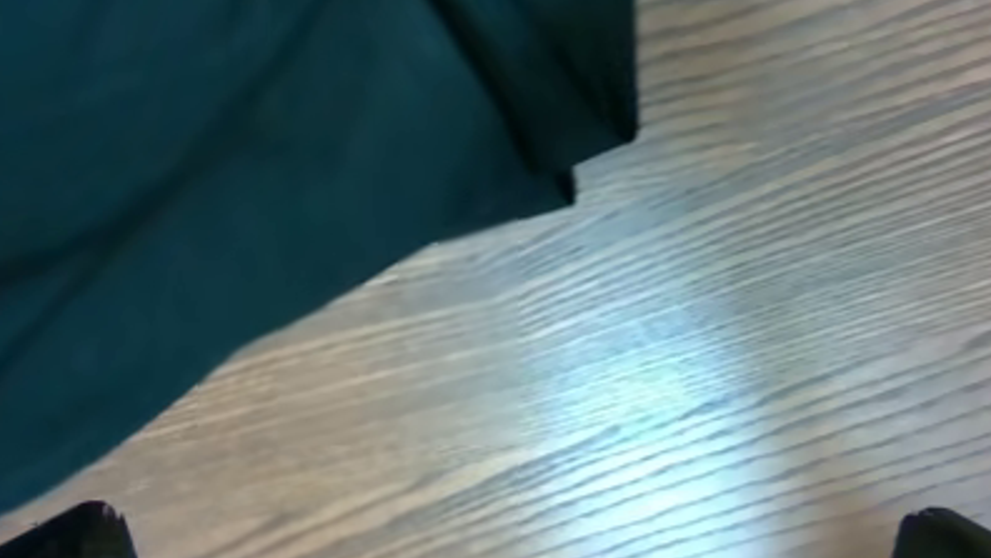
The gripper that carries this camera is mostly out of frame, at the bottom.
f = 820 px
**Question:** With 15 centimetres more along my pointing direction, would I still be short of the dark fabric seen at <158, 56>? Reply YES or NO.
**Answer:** YES

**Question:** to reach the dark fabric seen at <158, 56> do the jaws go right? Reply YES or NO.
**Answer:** NO

